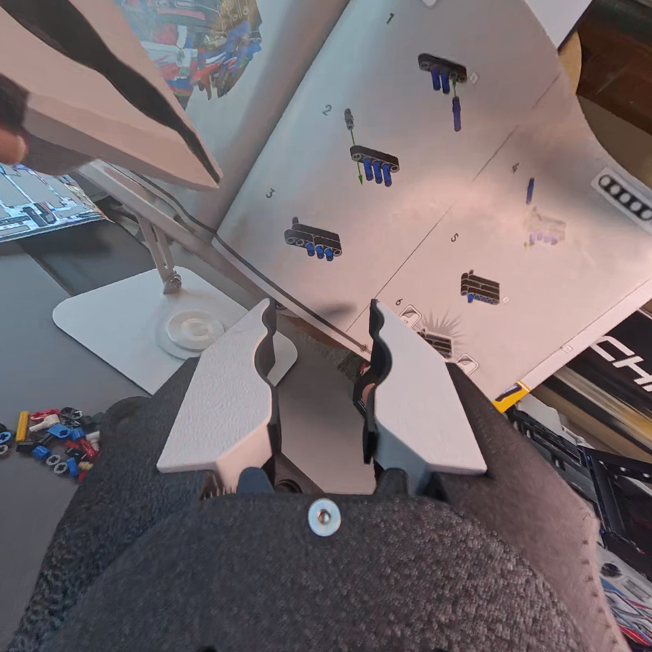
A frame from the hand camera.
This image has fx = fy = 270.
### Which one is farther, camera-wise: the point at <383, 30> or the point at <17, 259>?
the point at <17, 259>

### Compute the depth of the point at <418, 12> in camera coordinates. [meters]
about 0.132 m

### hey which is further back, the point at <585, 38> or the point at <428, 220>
the point at <585, 38>

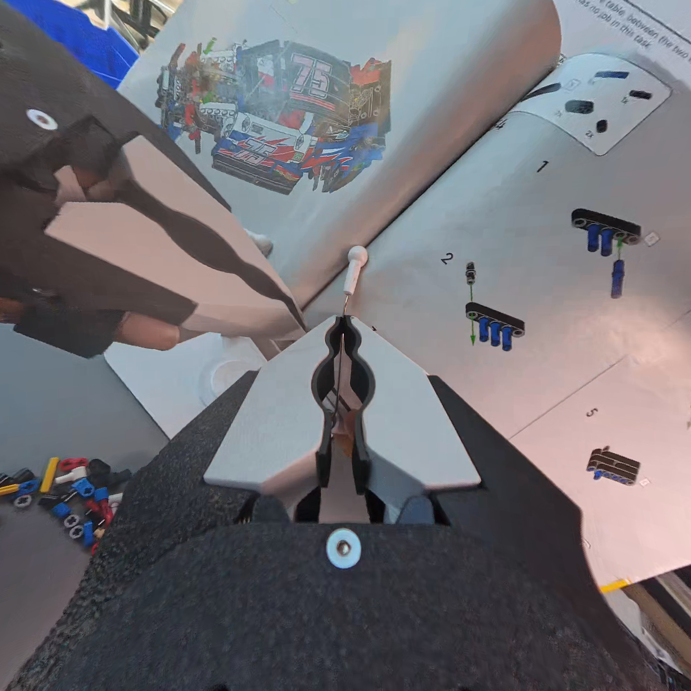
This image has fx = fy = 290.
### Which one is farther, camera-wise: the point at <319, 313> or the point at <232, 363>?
the point at <232, 363>

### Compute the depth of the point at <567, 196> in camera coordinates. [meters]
about 0.123 m

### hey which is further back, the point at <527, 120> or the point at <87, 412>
the point at <87, 412>

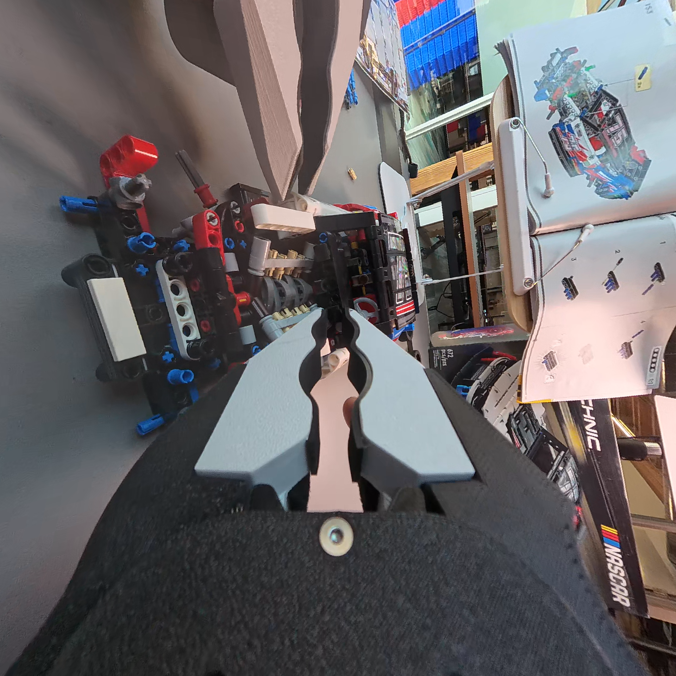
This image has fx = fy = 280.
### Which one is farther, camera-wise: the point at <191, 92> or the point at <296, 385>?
the point at <191, 92>

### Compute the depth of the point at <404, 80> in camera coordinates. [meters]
about 0.444 m

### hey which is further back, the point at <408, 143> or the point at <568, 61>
the point at <408, 143>

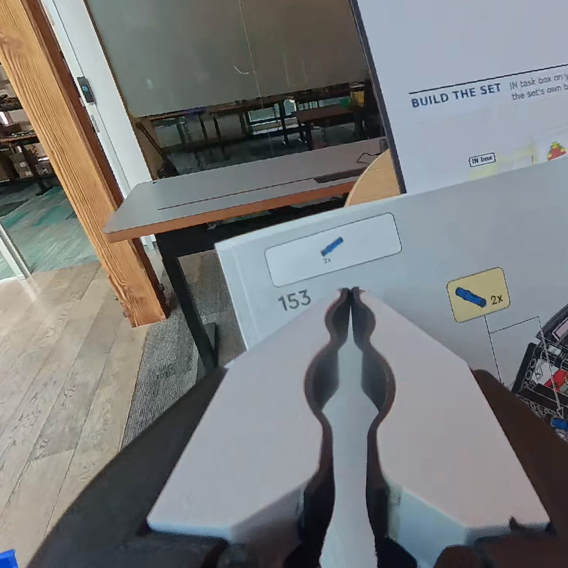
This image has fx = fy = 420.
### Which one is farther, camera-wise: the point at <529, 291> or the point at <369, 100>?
the point at <369, 100>

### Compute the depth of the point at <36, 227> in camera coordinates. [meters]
about 4.938 m

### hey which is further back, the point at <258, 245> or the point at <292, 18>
the point at <292, 18>

